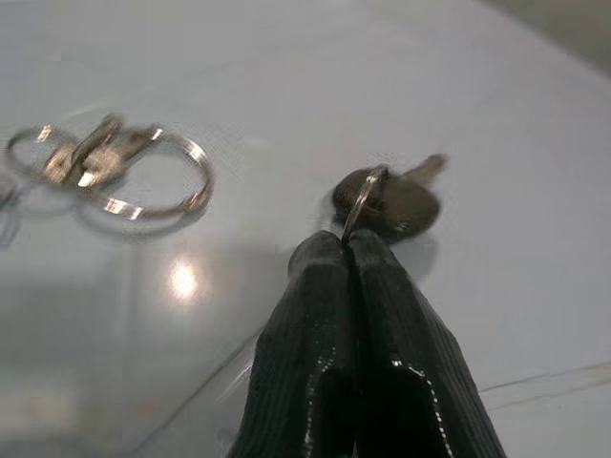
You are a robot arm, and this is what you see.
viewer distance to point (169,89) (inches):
6.2
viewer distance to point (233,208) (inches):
5.0
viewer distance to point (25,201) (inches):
4.3
